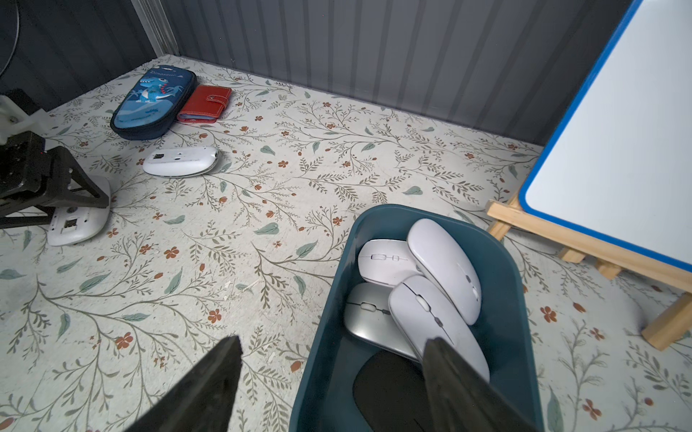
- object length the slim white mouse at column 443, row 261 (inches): 4.1
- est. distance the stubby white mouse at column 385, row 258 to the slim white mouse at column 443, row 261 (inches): 2.4
